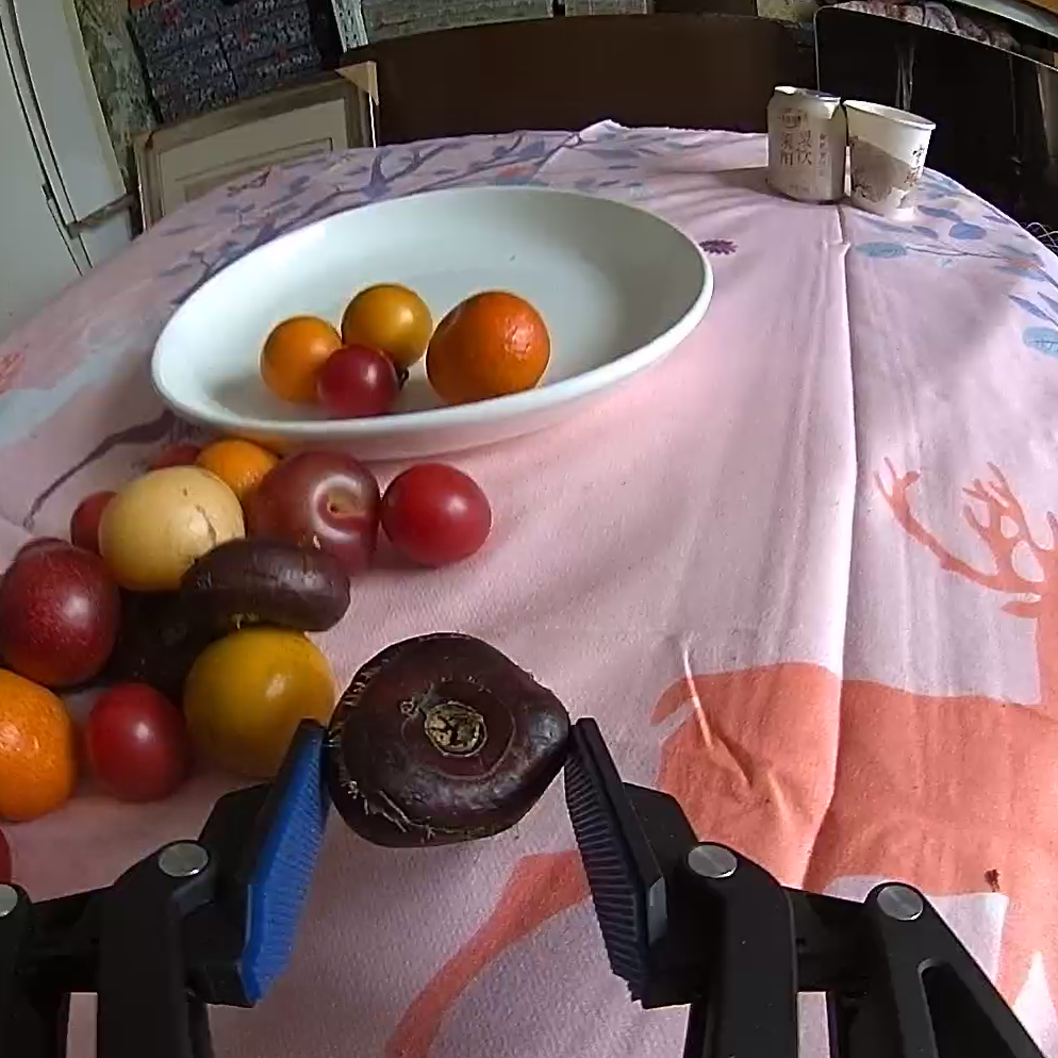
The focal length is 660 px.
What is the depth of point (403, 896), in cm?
12.8
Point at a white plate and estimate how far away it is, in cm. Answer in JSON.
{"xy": [620, 285], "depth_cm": 29.0}
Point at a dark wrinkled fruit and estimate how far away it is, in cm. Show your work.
Pixel: (443, 737)
Endpoints: (368, 839), (507, 658)
Span in the image = √((507 − 368)² + (839 − 658)²) = 228 px
Real span ≈ 4.2 cm
Depth = focal length × real span ÷ span in the image = 660 × 4.2 ÷ 228 = 12.2 cm
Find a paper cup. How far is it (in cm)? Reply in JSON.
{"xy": [886, 141], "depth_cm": 31.6}
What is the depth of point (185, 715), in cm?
14.9
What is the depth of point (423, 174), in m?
0.542
